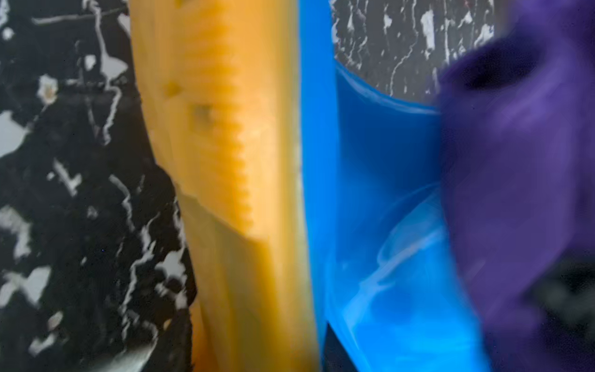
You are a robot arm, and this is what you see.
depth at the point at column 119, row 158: 10.1cm
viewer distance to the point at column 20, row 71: 8.2cm
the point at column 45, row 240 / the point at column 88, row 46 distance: 6.1cm
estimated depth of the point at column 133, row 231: 10.6cm
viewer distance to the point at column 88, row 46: 9.1cm
